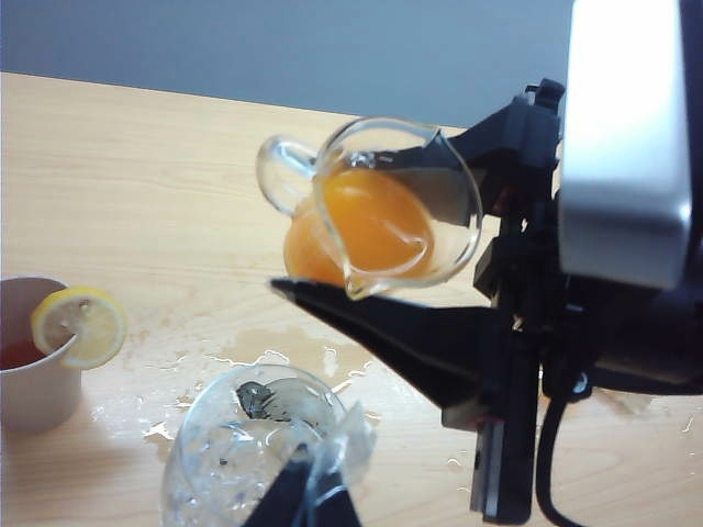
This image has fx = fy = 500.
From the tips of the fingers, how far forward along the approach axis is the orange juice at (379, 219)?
8.9 centimeters or so.
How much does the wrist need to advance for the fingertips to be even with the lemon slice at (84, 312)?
19.3 centimeters in the pointing direction.
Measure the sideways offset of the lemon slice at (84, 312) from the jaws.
Approximately 16.5 centimeters to the left.
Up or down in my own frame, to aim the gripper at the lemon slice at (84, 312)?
Shift down.
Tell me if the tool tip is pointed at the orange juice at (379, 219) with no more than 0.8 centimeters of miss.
no
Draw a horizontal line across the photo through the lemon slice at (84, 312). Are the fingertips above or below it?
In the photo, the fingertips are below the lemon slice at (84, 312).
